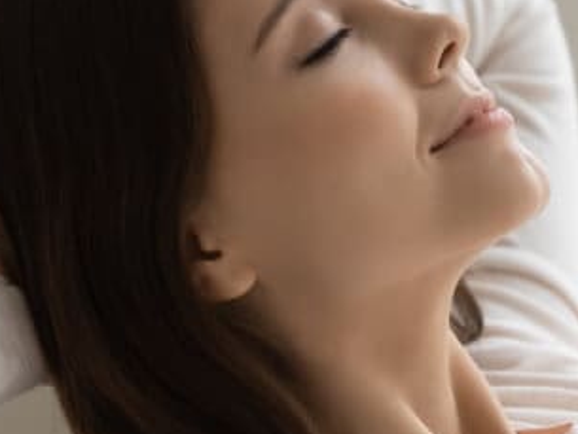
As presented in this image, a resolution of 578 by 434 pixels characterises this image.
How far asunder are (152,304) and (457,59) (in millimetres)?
187

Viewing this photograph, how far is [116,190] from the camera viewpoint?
947mm

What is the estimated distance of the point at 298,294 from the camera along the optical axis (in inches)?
39.7

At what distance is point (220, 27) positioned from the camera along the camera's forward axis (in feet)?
3.17

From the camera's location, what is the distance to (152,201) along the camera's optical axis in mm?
951

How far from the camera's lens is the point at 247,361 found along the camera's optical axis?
3.25ft

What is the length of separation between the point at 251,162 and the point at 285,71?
0.14 feet

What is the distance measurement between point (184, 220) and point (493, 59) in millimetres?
458

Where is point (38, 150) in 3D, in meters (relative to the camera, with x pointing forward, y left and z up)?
(0.93, 0.10, 0.03)

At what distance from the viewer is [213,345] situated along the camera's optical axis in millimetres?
978

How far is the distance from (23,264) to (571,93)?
1.74ft

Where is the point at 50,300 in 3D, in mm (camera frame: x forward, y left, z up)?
(945, 100, -35)

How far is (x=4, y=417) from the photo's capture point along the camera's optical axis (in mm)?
1863

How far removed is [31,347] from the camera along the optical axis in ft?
3.12

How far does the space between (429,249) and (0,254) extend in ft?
0.62

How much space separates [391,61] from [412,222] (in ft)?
0.24

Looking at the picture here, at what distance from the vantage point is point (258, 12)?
97 centimetres

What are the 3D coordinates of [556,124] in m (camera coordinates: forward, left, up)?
(1.36, -0.16, 0.06)
